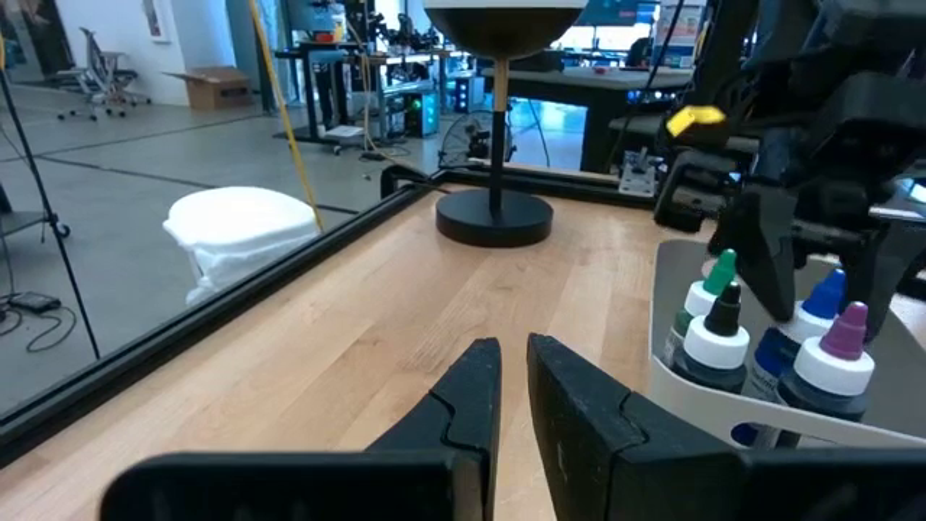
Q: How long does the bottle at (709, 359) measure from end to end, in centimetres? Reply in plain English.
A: I'd put the bottle at (709, 359) at 5.2 centimetres.
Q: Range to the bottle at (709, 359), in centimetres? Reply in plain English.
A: I'd estimate 23.1 centimetres.
